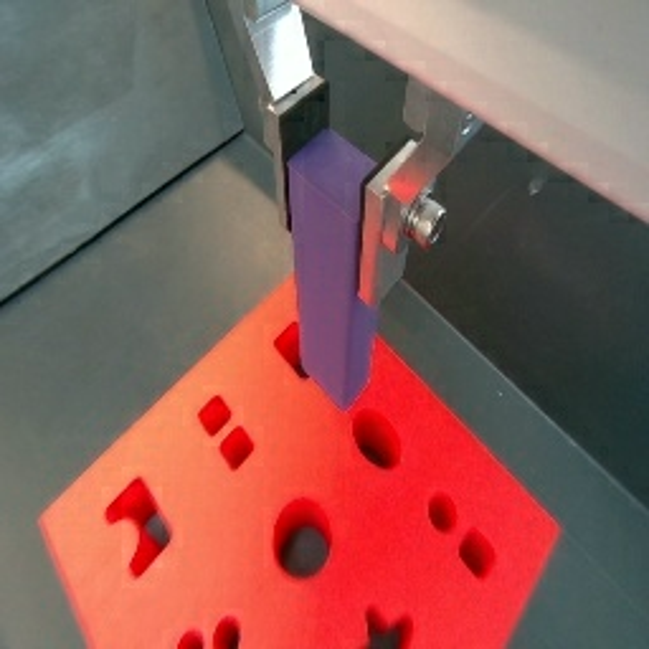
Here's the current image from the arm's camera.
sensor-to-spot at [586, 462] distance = 305 mm
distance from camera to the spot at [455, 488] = 248 mm
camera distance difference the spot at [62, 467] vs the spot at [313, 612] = 87 mm
